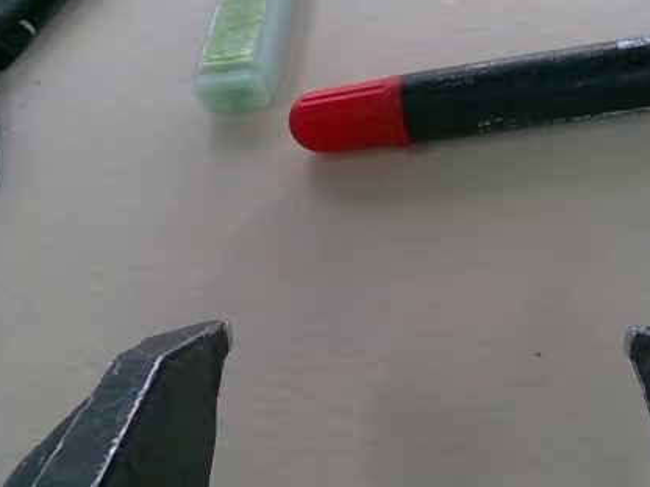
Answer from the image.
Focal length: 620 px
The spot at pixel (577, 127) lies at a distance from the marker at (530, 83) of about 2 centimetres.
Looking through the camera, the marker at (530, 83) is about 15 centimetres away.
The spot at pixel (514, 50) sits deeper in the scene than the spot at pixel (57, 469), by 11 centimetres.
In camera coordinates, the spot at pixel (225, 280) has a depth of 16 centimetres.
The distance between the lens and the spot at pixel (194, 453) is 8 centimetres.
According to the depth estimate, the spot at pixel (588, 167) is 15 centimetres from the camera.
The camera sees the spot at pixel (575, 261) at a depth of 13 centimetres.
